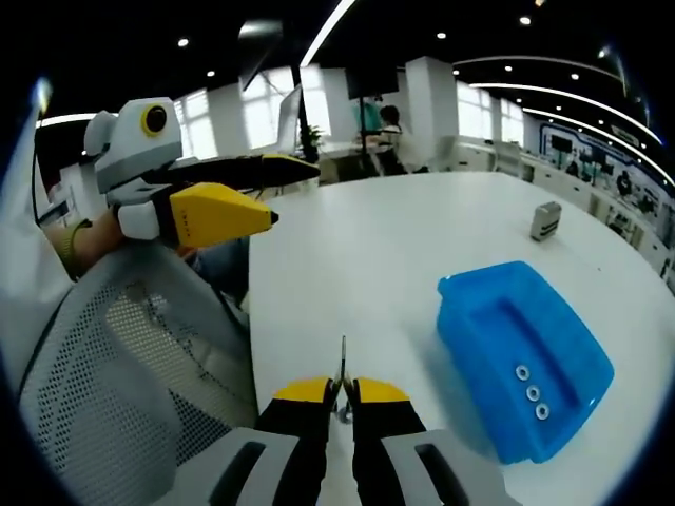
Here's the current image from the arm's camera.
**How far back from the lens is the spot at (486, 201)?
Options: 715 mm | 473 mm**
473 mm

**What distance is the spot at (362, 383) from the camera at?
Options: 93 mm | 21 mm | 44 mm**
93 mm

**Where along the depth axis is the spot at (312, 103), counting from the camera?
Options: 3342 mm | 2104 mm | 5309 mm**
3342 mm

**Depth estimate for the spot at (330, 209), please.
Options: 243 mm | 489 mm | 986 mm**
489 mm

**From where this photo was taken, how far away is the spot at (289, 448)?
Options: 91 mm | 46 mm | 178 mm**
46 mm

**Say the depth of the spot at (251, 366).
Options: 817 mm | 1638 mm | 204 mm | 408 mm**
204 mm

